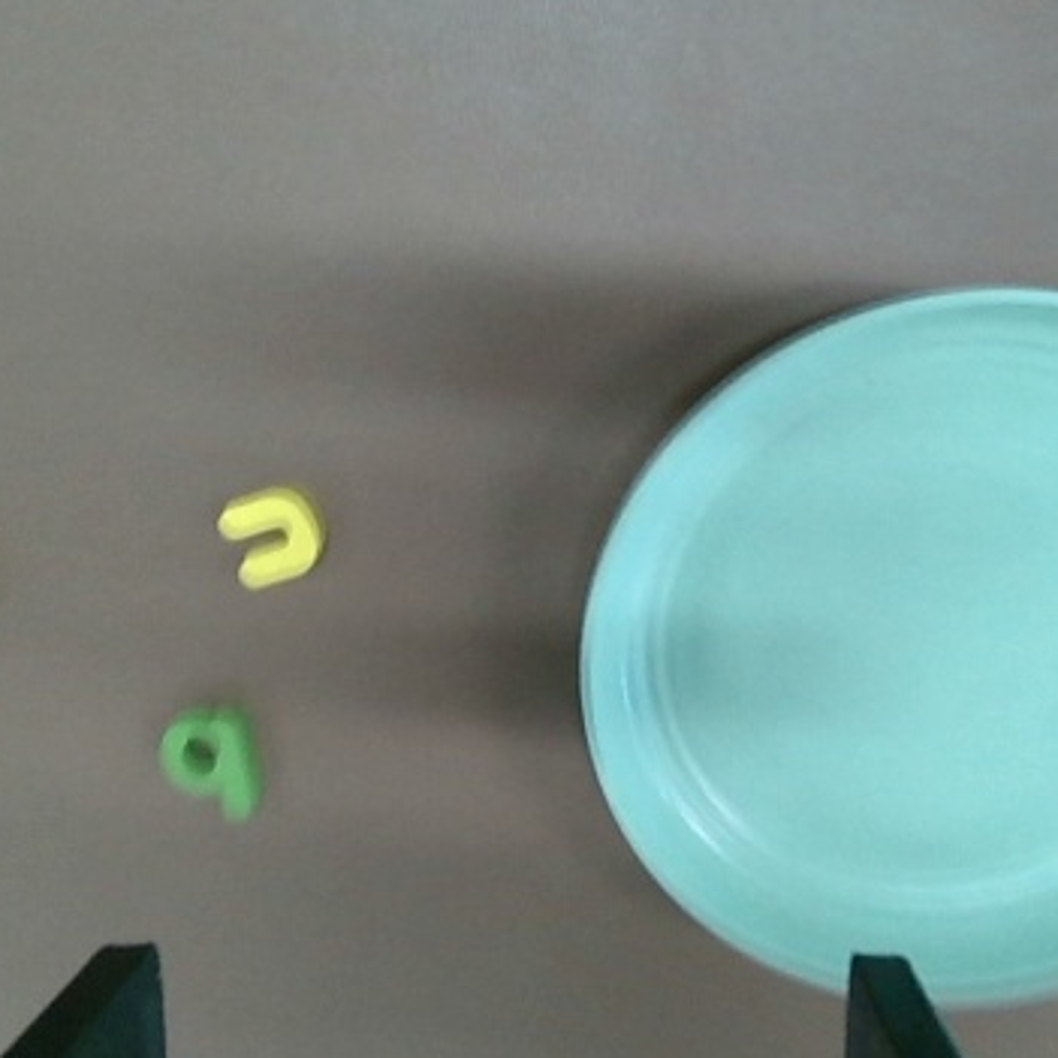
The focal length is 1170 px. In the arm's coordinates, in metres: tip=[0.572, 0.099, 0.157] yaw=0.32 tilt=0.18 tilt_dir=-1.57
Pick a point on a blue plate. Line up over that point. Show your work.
Blue plate: at (984, 607)
Spot straight below the gripper: (575, 635)
Error right in the picture ≈ 0.109 m
Error up in the picture ≈ 0.002 m
Picture right, in the arm's axes = (cos(yaw), sin(yaw)) = (cos(0.32), sin(0.32)) = (0.949, 0.315)
Picture up, in the arm's axes = (-sin(yaw), cos(yaw)) = (-0.315, 0.949)
Move = error right * picture right + error up * picture up = 0.109 * (0.949, 0.315) + 0.002 * (-0.315, 0.949) = (0.103, 0.036) m
New position = tip + move = (0.572, 0.099) + (0.103, 0.036) = (0.675, 0.135) m
Distance to move = sqrt(0.103^2 + 0.036^2) = 0.109 m
Already lined up (within 0.02 m)? 0.109 >= 0.02, so no
